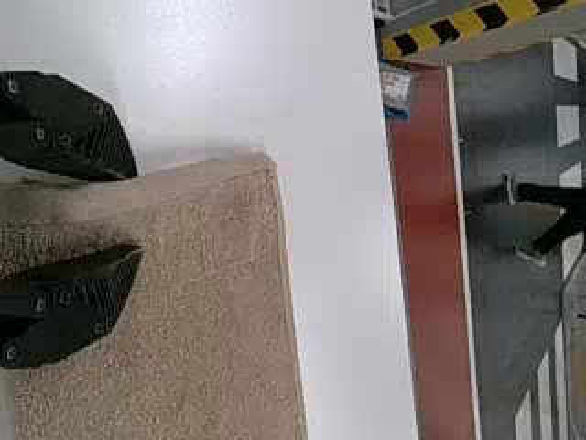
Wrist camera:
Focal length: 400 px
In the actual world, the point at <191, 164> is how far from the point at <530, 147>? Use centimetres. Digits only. 489.1
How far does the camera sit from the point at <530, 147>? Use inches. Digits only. 170.3
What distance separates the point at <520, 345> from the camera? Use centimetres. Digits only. 397.3
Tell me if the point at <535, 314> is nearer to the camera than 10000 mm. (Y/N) Y
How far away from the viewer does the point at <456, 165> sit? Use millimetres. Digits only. 2757
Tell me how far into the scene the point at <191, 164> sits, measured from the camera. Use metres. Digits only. 0.231
